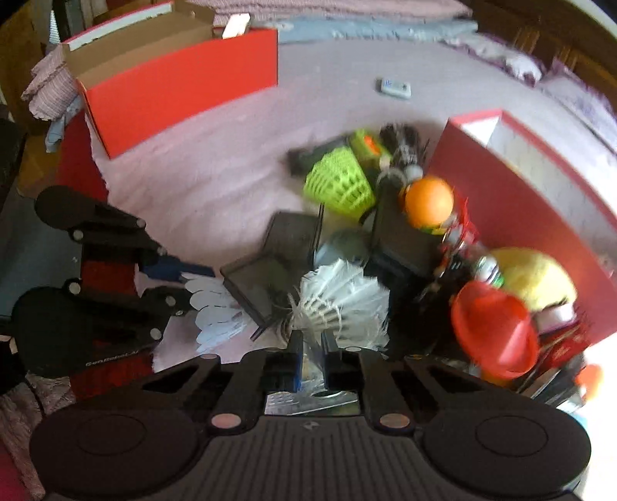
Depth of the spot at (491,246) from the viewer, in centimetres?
26.8 centimetres
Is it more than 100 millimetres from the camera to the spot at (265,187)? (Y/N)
Y
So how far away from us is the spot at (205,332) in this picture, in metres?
0.184 metres
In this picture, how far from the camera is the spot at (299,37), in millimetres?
701 millimetres
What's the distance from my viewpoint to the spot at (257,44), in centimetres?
36.6 centimetres
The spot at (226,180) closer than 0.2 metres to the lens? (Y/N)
N
